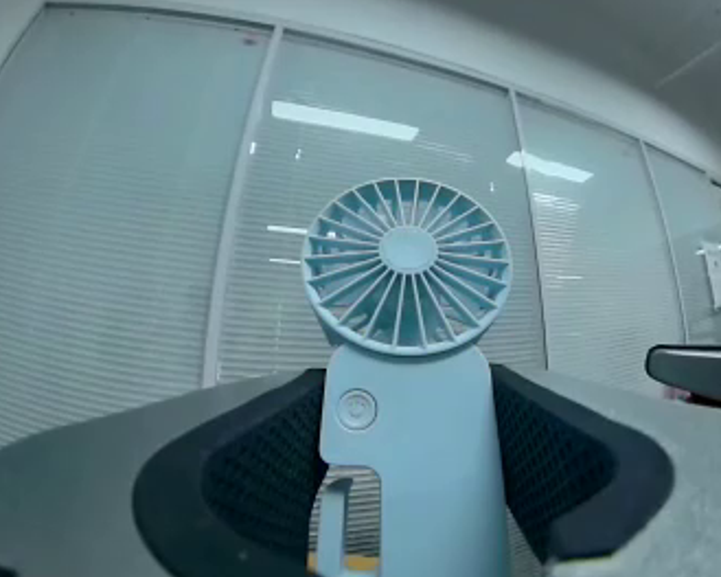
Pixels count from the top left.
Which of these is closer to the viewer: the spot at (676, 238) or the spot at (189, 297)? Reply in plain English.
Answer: The spot at (189, 297), I think.
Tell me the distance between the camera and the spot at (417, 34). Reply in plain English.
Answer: Its depth is about 121 centimetres.
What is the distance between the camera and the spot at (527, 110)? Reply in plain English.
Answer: The depth is 131 centimetres.
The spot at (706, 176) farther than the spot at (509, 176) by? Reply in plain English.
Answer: Roughly 55 centimetres farther from the camera.
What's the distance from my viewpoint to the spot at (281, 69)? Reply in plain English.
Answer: Roughly 105 centimetres from the viewpoint.
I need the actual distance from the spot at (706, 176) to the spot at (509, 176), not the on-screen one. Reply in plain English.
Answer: Roughly 232 centimetres.
